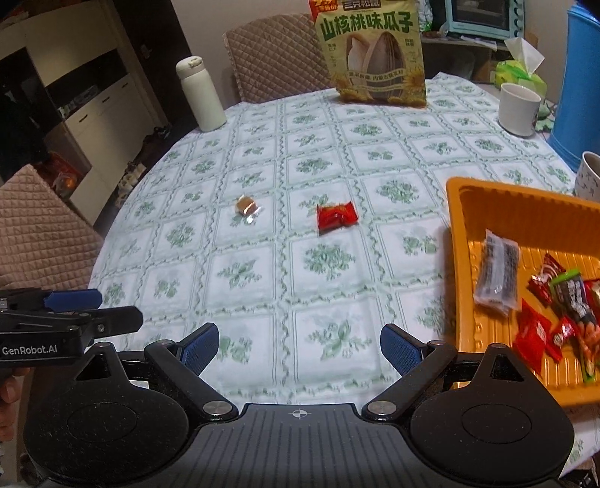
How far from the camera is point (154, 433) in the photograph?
44 mm

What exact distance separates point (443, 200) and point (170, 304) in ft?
1.160

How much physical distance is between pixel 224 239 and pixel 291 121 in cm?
31.3

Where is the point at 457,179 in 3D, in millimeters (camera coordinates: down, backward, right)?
(-79, -239, 157)

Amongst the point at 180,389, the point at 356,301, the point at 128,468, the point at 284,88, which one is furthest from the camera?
the point at 284,88

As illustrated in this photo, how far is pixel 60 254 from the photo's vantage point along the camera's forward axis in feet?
2.304

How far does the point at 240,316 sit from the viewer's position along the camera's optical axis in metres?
0.277

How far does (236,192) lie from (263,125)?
8.59 inches

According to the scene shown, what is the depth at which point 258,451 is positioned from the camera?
1.74 inches

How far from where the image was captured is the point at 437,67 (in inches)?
40.98

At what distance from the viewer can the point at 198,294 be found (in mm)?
306

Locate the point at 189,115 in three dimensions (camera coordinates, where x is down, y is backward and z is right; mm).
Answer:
(-1650, -2731, -1246)

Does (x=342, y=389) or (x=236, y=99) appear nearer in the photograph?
(x=342, y=389)

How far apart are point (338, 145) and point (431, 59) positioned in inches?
46.53

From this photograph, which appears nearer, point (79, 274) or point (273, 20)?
point (79, 274)

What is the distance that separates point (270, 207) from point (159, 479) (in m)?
0.348

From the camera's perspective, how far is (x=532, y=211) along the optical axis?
0.215m

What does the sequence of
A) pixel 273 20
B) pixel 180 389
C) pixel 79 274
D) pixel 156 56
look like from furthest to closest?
pixel 156 56 > pixel 273 20 > pixel 79 274 > pixel 180 389

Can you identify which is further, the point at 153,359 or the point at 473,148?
the point at 473,148

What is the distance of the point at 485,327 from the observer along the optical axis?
209 millimetres

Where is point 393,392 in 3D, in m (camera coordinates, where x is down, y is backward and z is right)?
(0.034, -0.062, 0.024)

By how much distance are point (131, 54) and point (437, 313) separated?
135.53 inches

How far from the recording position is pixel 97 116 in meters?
1.725
